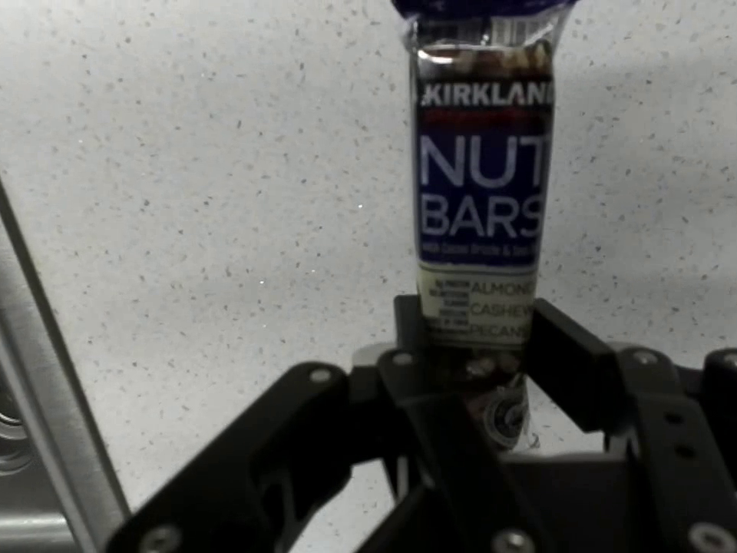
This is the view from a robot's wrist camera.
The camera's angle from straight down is 22°.
